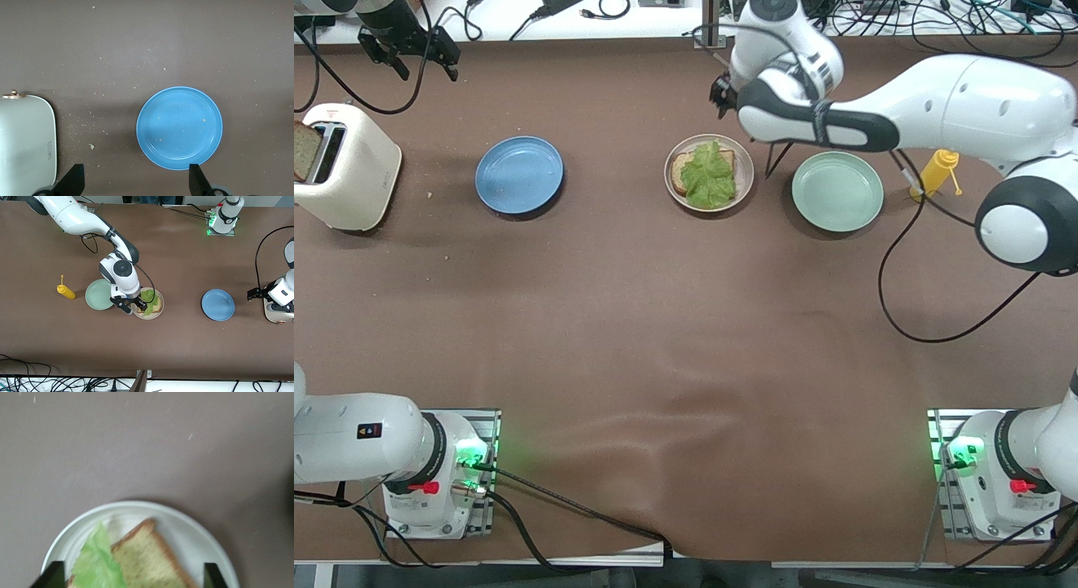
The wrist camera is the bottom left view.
To line the gripper up with the bread at 146,561, it needs to move 0.4 centimeters right.
